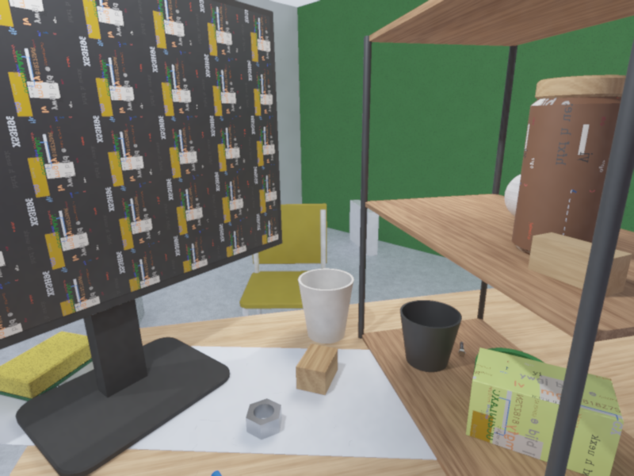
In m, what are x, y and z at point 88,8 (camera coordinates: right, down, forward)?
(-0.234, -0.235, 0.399)

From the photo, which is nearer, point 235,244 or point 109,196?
point 109,196

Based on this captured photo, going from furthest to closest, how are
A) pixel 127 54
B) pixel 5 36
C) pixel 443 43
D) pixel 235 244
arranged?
pixel 235 244
pixel 443 43
pixel 127 54
pixel 5 36

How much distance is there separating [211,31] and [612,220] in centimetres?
50.7

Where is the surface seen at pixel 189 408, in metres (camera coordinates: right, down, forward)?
(-0.162, 0.215, 0.492)

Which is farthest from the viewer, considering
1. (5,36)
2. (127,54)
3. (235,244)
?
(235,244)

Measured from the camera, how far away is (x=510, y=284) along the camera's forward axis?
0.29m

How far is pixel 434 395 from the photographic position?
501 mm

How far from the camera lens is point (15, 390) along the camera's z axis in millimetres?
507

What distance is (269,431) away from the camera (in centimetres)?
44.4

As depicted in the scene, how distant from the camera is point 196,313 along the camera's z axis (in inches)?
107.31

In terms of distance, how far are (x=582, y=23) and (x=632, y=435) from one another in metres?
0.47

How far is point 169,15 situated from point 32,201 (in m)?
0.27

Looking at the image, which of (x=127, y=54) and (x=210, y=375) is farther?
(x=210, y=375)

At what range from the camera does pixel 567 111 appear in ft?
0.99

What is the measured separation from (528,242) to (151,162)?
1.397 ft

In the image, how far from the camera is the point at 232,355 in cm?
60.2

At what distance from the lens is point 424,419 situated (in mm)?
462

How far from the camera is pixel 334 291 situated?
0.59 meters

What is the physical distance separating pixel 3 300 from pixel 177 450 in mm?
236

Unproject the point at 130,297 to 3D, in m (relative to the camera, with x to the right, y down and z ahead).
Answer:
(-0.234, 0.074, 0.489)

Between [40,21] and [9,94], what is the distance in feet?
0.25
